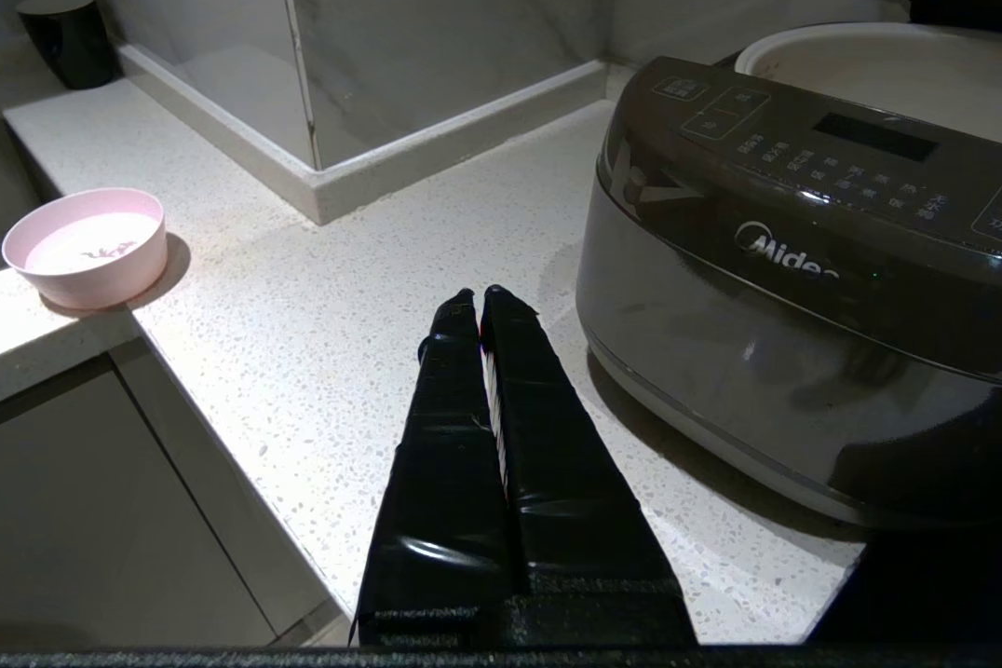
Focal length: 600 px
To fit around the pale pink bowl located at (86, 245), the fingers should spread twelve centimetres.
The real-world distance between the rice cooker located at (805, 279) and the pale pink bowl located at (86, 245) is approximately fifty-two centimetres.
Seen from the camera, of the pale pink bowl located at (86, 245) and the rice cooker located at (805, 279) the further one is the pale pink bowl.
